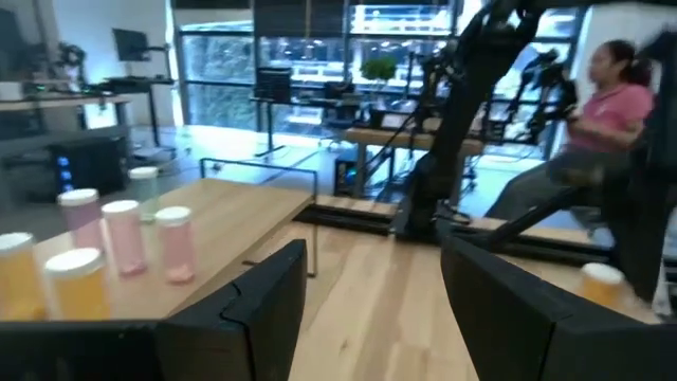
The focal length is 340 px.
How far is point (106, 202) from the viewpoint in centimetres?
293.7

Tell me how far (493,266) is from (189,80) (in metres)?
5.54

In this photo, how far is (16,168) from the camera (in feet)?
9.13

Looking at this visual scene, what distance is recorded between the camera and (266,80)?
13.585ft

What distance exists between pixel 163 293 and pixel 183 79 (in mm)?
5376

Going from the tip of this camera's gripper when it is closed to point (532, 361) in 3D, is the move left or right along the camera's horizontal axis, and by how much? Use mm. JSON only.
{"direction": "right", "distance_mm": 25}

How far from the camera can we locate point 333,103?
3785 millimetres

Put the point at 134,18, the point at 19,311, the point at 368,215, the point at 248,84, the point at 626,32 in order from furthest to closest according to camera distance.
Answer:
the point at 248,84 → the point at 134,18 → the point at 626,32 → the point at 368,215 → the point at 19,311

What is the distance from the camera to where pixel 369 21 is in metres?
4.12

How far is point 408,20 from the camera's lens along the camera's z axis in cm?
401.5

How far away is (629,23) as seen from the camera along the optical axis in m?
3.27

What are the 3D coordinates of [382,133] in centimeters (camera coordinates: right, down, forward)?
(23.9, -35.4, 203.3)

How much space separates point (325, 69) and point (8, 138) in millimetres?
3166

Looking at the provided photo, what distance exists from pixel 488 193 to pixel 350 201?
2841 mm

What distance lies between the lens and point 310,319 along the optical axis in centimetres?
47.2

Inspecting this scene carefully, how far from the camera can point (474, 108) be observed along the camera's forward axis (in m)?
0.56

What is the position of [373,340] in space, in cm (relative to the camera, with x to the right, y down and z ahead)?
(4.1, 18.8, 43.9)

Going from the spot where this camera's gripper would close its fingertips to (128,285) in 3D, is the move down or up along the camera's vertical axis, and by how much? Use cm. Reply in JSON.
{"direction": "down", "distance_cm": 5.7}

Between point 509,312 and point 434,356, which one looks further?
point 434,356

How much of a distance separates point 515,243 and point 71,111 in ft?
13.12

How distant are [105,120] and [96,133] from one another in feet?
1.38

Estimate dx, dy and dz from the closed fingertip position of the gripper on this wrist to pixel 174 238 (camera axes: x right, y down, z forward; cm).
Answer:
(-14.5, 1.7, 16.4)

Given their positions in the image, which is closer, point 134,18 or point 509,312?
point 509,312

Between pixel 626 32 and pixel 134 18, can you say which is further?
pixel 134 18

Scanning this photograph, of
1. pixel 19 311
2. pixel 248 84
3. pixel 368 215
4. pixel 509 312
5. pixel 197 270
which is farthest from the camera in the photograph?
pixel 248 84

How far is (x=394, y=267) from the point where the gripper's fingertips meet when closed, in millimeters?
520

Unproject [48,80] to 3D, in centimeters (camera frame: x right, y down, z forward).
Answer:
(-266.5, -102.1, 307.3)
